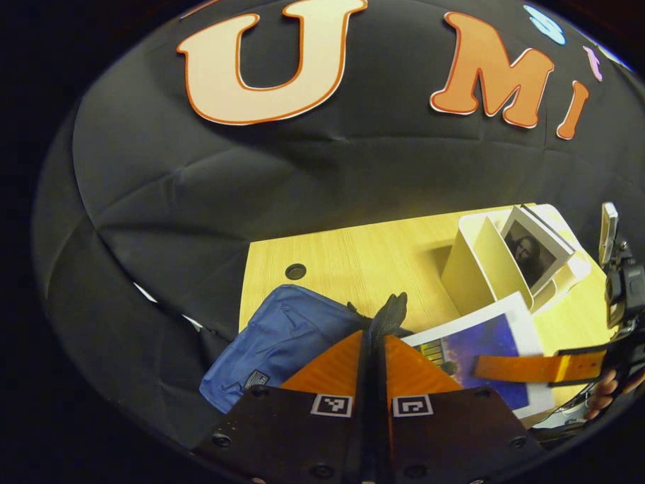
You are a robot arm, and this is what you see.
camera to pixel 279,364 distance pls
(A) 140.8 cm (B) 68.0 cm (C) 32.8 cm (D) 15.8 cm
(C)
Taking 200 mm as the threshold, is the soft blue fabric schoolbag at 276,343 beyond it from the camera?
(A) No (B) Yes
(B)
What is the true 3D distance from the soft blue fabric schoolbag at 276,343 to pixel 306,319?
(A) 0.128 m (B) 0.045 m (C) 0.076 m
(C)
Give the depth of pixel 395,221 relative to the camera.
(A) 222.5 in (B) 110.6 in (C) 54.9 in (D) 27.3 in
(D)
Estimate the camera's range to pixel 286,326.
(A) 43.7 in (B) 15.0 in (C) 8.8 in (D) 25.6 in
(B)
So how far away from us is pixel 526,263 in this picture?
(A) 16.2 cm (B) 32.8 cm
(B)
